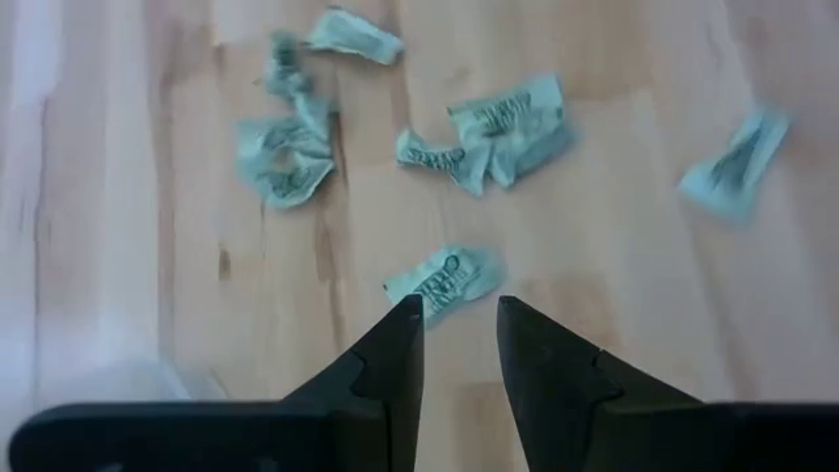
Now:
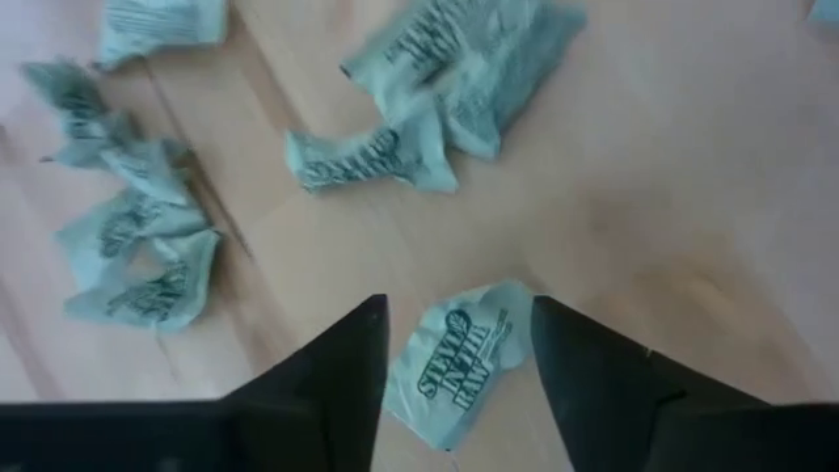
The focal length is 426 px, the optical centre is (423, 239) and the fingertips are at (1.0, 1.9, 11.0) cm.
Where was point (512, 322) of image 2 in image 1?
[481, 274]
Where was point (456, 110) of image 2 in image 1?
[499, 156]
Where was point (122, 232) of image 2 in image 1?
[279, 139]
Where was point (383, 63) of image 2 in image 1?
[471, 116]
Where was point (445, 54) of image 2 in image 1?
[505, 126]
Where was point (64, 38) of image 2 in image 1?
[292, 21]
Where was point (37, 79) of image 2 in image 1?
[274, 39]
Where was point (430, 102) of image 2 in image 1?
[488, 146]
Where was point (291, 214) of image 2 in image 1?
[382, 171]
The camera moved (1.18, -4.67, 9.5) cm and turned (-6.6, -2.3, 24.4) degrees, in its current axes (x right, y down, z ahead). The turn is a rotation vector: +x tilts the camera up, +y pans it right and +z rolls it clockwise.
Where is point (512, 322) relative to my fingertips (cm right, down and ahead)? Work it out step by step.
In image 1: (481, 274)
Lens distortion: small
Without the rotation = (481, 274) rotated by (6.6, 2.3, -24.4) degrees = (497, 195)
Parallax in y = 195 − 322 = -127 px
Pixels from centre = 195 − 239 = -44 px
Depth = (focal length × move down − pixels from centre × move ahead) ÷ parallax = (426 × (-4.67) − (-44) × 9.5) ÷ (-127) = (-1989.42 − (-418)) ÷ (-127) = -1571.42 ÷ (-127) = 12.4 cm
Right of the camera = (x − centre x) × depth ÷ focal length = (512 − 423) × 12.4 ÷ 426 = 2.6 cm
Down from the camera = (y − centre y) × depth ÷ focal length = (322 − 239) × 12.4 ÷ 426 = 2.4 cm
From the fingertips = (right, down, depth) − fingertips = (2.6, 2.4, 12.4) − (1.0, 1.9, 11.0) = (1.6, 0.5, 1.4) cm
Is that point where the fingertips would close? maybe
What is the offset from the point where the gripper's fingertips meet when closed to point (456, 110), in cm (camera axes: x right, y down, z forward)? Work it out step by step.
In image 1: (499, 156)
Lens distortion: small
Without the rotation = (499, 156) rotated by (6.6, 2.3, -24.4) degrees = (466, 75)
Parallax in y = 75 − 110 = -35 px
Pixels from centre = 75 − 239 = -164 px
Depth = (focal length × move down − pixels from centre × move ahead) ÷ parallax = (426 × (-4.67) − (-164) × 9.5) ÷ (-35) = (-1989.42 − (-1558)) ÷ (-35) = -431.42 ÷ (-35) = 12.3 cm
Right of the camera = (x − centre x) × depth ÷ focal length = (456 − 423) × 12.3 ÷ 426 = 1.0 cm
Down from the camera = (y − centre y) × depth ÷ focal length = (110 − 239) × 12.3 ÷ 426 = -3.7 cm
From the fingertips = (right, down, depth) − fingertips = (1.0, -3.7, 12.3) − (1.0, 1.9, 11.0) = (0.0, -5.6, 1.3) cm
Is that point where the fingertips would close? no
